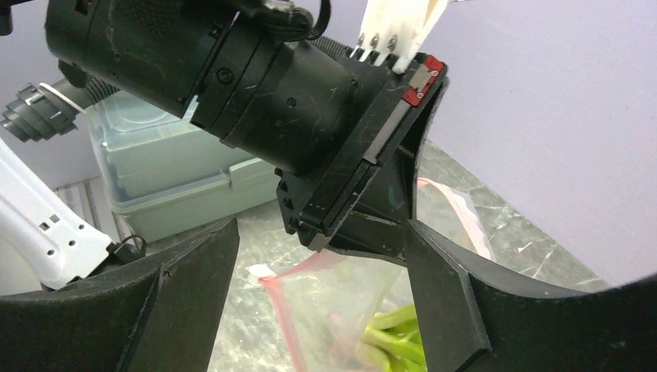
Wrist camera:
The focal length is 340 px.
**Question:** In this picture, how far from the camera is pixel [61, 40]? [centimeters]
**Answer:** roughly 11.3 cm

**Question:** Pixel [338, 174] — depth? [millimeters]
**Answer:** roughly 142 mm

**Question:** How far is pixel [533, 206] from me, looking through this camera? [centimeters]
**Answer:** roughly 71.1 cm

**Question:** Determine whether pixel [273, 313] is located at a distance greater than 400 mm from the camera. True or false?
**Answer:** true

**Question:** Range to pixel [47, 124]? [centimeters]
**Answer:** roughly 40.6 cm

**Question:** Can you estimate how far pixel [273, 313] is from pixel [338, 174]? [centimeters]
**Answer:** roughly 42.5 cm

